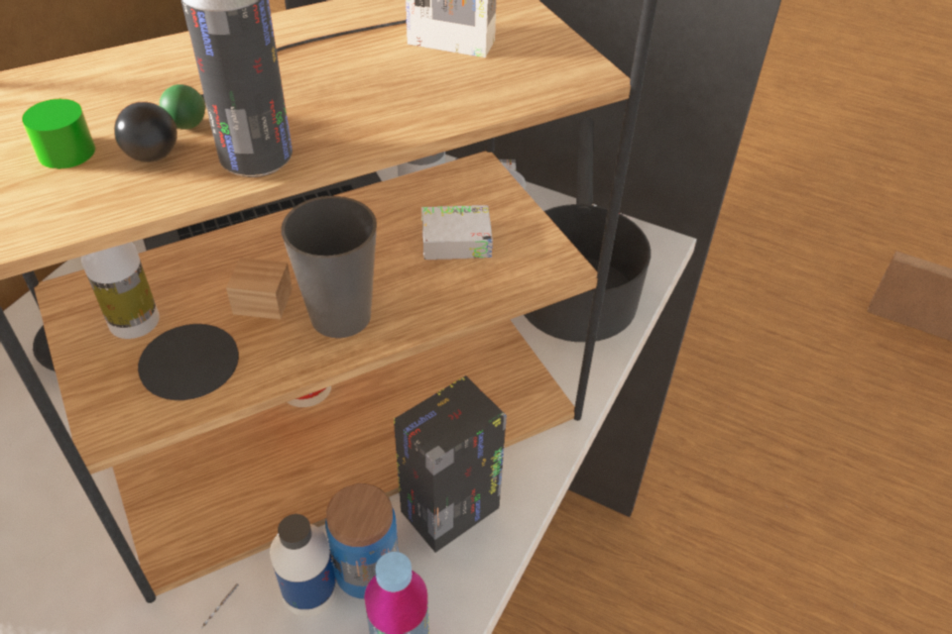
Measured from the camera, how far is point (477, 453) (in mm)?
853

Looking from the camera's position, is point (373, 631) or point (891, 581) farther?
point (891, 581)

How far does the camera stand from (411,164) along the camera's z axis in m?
1.247

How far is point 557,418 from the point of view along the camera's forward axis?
1.042 metres

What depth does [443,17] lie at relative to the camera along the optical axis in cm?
73.2

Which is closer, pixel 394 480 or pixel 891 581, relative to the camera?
pixel 394 480

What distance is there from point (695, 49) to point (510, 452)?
1.968 ft

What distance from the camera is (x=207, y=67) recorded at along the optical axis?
1.851 feet

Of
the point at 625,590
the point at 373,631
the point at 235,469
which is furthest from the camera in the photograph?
the point at 625,590

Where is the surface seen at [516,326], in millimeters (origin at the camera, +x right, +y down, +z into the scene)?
(53, 12, 1159)

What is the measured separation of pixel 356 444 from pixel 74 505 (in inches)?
12.29

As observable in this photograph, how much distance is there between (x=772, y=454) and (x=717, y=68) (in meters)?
1.209

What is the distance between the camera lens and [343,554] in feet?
2.710

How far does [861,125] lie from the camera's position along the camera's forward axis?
3082 millimetres

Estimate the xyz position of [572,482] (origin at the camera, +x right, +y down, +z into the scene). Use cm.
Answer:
(22.1, 38.0, 200.3)

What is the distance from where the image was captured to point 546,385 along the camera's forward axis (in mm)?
1076

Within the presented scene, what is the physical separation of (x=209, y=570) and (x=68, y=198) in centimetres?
45.5
